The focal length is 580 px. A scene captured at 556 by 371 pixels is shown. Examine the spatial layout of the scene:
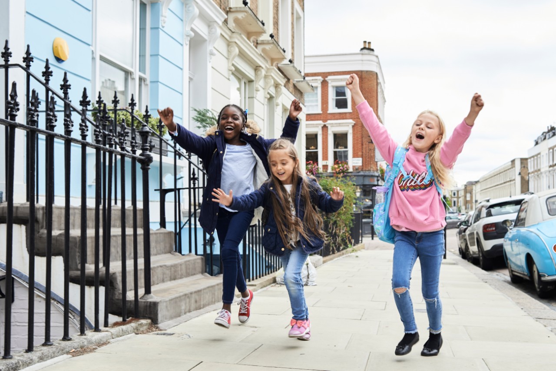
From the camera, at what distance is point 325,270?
10.9 meters

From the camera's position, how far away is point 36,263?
4.85 meters

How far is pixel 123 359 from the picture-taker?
357cm

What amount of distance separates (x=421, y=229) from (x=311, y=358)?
110 cm

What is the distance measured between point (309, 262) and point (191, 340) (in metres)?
4.23

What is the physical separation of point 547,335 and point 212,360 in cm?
293

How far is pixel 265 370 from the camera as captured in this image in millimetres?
3422

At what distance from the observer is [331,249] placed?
1485 centimetres

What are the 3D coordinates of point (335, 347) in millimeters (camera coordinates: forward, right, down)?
(4105, 405, 1149)

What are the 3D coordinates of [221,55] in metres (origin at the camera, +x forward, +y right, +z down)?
(11.88, -1.15, -2.67)

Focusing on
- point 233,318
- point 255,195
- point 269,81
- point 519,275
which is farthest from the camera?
point 269,81

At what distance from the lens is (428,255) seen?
3.80 metres

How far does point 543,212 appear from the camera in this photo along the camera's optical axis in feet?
26.9

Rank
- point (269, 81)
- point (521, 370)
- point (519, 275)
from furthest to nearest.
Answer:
point (269, 81)
point (519, 275)
point (521, 370)

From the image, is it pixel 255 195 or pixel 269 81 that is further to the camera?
pixel 269 81

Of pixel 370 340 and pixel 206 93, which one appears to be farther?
pixel 206 93

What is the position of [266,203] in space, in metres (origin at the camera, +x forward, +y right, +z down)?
(4.28, -0.08, 0.13)

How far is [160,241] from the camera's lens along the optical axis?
629cm

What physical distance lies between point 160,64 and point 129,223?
3.46 meters

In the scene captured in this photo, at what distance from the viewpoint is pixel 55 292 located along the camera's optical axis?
4840mm

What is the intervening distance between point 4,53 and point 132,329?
2.51 meters

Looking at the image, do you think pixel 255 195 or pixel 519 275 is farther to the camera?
pixel 519 275

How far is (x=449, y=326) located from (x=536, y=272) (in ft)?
10.7
